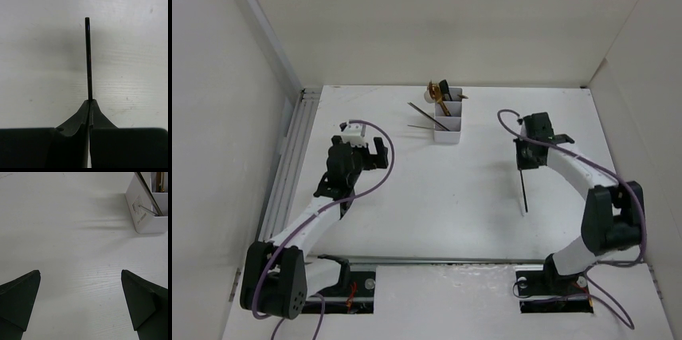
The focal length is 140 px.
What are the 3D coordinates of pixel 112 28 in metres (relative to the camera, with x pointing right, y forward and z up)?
(0.038, 0.178, 0.073)

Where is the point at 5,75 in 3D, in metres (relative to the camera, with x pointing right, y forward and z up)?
(-0.115, 0.212, 0.012)

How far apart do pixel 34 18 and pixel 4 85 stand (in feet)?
0.362

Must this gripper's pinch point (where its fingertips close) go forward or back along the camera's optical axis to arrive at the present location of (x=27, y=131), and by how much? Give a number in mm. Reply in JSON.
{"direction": "back", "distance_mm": 114}

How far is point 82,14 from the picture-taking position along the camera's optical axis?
0.573ft

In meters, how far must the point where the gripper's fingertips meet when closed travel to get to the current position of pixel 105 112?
0.086

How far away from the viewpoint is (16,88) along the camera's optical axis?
21.9cm

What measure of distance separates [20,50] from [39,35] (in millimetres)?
34

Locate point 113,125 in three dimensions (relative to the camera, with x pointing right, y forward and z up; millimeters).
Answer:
(17, 79, -24)

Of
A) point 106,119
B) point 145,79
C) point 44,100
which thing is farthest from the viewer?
point 44,100

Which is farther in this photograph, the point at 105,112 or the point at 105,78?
the point at 105,112

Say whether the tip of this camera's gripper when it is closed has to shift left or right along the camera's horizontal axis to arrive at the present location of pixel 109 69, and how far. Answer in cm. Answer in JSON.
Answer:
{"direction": "right", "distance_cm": 2.9}

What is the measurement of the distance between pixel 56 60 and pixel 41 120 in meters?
0.108

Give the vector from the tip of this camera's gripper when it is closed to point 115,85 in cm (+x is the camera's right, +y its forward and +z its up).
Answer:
(3.9, 5.8, 1.8)

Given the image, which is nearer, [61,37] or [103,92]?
[61,37]

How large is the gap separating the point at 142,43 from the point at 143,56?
0.019 m

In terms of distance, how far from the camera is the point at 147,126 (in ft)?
0.760

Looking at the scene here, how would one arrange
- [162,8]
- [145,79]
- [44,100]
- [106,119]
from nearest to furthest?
[106,119] < [162,8] < [145,79] < [44,100]

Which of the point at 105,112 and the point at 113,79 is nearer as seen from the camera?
the point at 113,79

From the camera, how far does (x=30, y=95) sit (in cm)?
22.2

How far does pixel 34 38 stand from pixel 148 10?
0.152 metres

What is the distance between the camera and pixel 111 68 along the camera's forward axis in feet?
0.650

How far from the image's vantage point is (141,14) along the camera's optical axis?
170mm

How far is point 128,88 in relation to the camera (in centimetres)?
20.8

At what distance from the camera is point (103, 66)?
0.649 ft

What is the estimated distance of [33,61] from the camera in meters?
0.201

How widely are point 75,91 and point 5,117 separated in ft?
0.419
